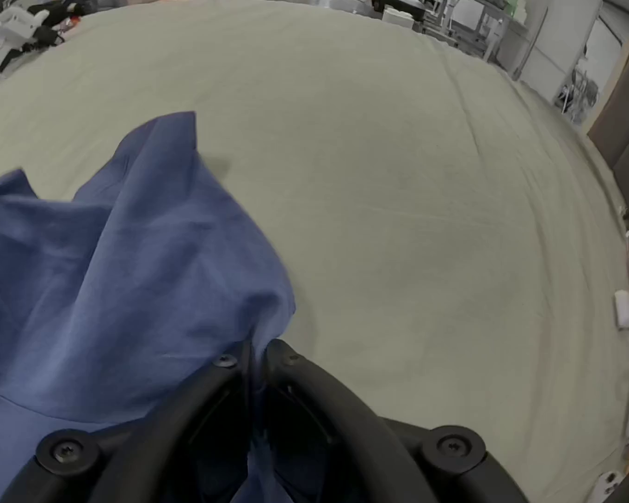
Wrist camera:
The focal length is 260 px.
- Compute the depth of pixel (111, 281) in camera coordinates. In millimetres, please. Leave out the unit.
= 96
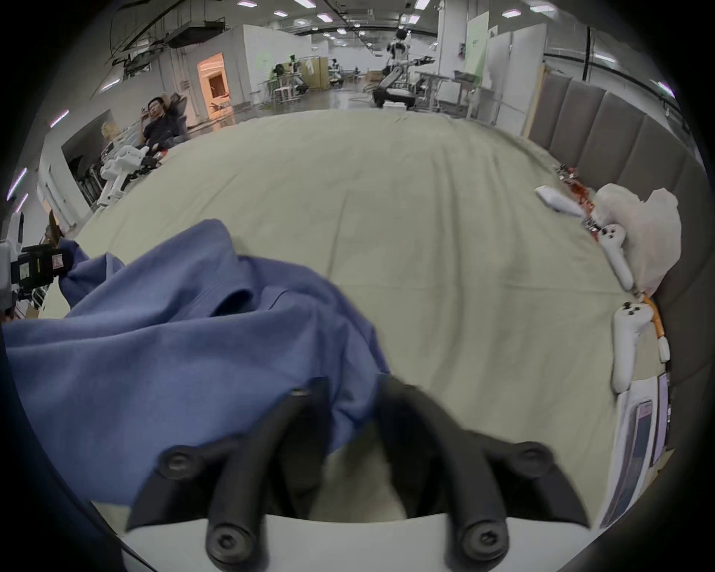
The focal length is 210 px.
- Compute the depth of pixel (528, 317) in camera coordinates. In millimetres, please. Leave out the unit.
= 137
